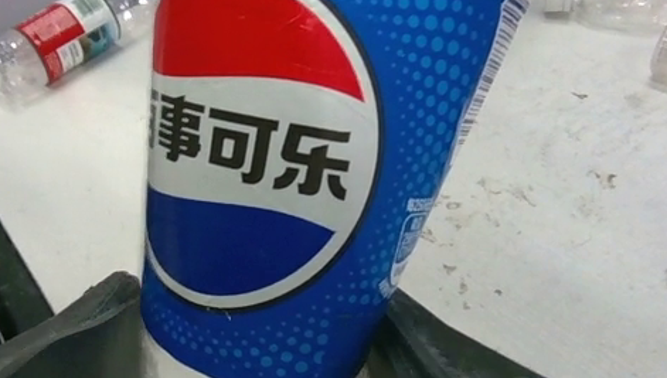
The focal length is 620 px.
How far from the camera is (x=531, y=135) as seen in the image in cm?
48.3

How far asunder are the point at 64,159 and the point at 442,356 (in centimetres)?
48.3

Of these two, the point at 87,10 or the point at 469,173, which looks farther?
the point at 87,10

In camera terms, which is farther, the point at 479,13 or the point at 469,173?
the point at 469,173

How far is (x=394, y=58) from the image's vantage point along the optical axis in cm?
8.9

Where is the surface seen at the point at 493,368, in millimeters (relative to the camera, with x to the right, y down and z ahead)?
(23, 26, 91)

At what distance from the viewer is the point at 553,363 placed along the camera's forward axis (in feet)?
1.139

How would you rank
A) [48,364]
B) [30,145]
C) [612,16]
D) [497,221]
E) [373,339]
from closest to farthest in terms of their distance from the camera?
[48,364] → [373,339] → [497,221] → [30,145] → [612,16]

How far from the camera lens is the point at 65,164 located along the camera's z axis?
500 millimetres

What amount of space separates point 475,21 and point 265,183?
0.038 metres

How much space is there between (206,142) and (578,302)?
1.092 feet

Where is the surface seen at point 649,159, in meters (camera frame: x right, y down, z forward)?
(0.218, -0.020, 0.456)

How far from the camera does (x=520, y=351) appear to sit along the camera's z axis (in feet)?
1.160

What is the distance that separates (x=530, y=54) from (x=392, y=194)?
1.645ft

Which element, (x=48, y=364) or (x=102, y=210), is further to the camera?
(x=102, y=210)

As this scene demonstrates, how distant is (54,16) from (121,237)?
0.266 meters

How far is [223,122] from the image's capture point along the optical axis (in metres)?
0.091

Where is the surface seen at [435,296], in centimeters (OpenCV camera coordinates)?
(6.1, 6.6, 38.3)

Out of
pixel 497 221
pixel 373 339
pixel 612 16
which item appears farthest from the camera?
pixel 612 16

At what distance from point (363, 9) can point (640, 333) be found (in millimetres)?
336

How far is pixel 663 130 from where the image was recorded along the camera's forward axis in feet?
1.562

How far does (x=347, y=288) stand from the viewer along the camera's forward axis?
0.100 metres

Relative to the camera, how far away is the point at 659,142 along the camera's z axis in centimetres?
46.8
